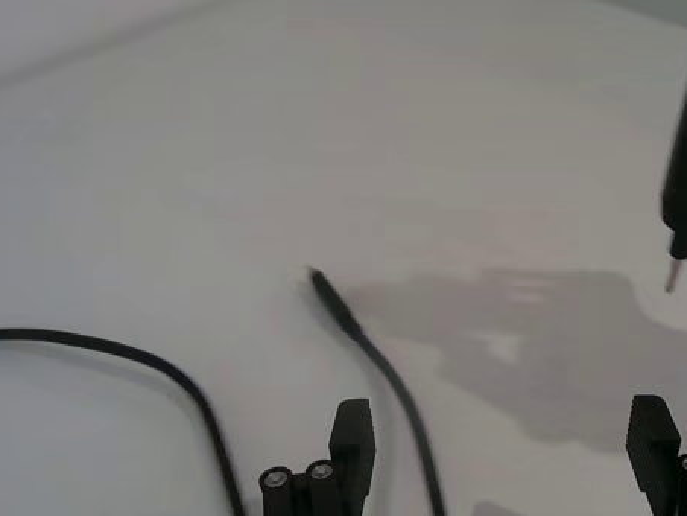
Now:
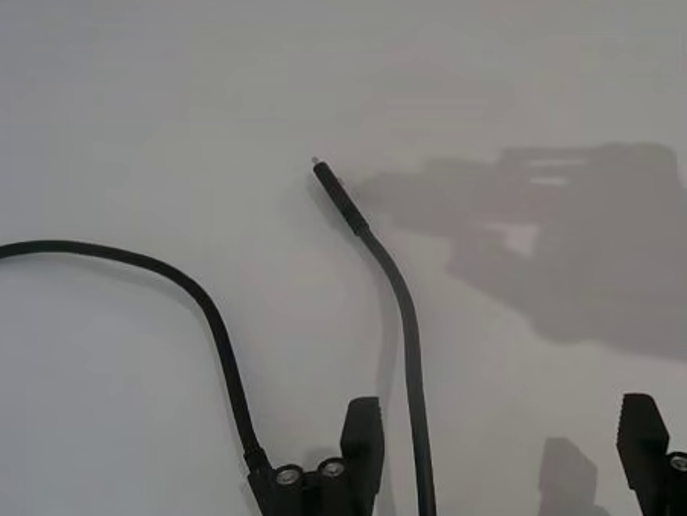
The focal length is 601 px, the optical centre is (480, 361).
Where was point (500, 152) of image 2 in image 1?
[481, 272]
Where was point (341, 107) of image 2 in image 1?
[330, 223]
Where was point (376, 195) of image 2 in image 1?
[367, 303]
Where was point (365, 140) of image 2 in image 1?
[355, 254]
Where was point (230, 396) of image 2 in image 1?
[224, 489]
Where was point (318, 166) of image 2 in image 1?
[315, 274]
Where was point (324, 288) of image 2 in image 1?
[319, 386]
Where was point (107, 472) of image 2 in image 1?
out of view
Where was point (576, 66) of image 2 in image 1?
[542, 204]
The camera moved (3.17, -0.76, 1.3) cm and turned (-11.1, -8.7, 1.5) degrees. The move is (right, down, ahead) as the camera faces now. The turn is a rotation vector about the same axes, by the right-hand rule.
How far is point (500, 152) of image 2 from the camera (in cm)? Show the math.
In image 1: (481, 272)
Lens distortion: small
With the camera's turn undone = (481, 272) rotated by (11.1, 8.7, -1.5) degrees = (572, 145)
Parallax in x = 572 - 500 = 72 px
Pixels from centre = 572 - 480 = 92 px
Depth = (focal length * move right - pixels from centre * move ahead) / parallax = (601 * 3.17 - 92 * 1.3) / 72 = (1905.17 - 119.6) / 72 = 1785.57 / 72 = 24.8 cm
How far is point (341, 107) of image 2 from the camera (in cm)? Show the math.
In image 1: (330, 223)
Lens distortion: small
With the camera's turn undone = (330, 223) rotated by (11.1, 8.7, -1.5) degrees = (413, 102)
Parallax in x = 413 - 341 = 72 px
Pixels from centre = 413 - 480 = -67 px
Depth = (focal length * move right - pixels from centre * move ahead) / parallax = (601 * 3.17 - (-67) * 1.3) / 72 = (1905.17 - (-87.1)) / 72 = 1992.27 / 72 = 27.7 cm
